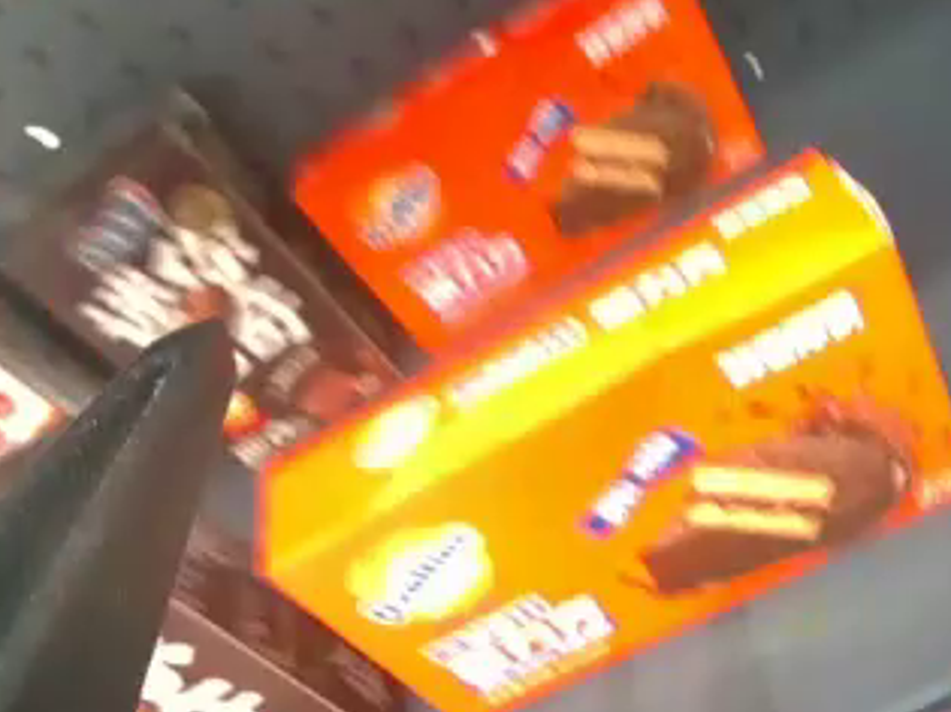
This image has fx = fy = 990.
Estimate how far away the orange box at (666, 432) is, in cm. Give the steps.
Real size ≈ 17.0 cm
Edge pixels: (313, 609), (915, 308)
Size in pixels = sqrt((915 - 313)^2 + (609 - 308)^2) = 673 px
Distance = focal length * real size / size in pixels = 990 * 17.0 / 673 = 25.0 cm
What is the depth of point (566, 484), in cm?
25.0
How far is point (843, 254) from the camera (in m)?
0.220
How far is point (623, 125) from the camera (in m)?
0.401
